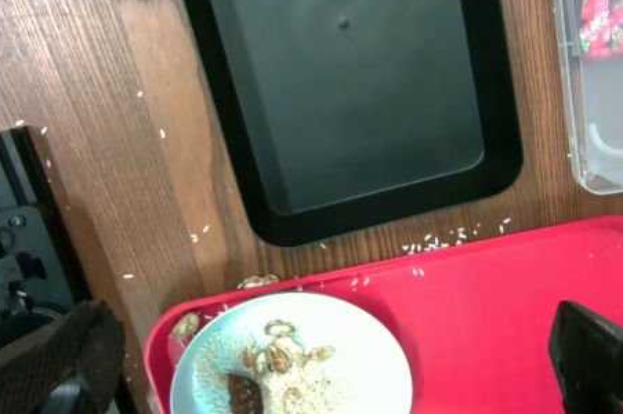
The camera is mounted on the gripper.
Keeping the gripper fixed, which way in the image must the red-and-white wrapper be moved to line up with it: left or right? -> Left
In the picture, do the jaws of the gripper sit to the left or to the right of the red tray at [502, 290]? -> Left
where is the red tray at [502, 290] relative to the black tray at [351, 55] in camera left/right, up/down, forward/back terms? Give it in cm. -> 12.3 centimetres to the right; 17.8 centimetres down; 4.7 centimetres forward
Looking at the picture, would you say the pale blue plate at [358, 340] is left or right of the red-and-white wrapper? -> Left
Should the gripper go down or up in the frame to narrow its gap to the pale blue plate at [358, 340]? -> Down
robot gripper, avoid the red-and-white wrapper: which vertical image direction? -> Down
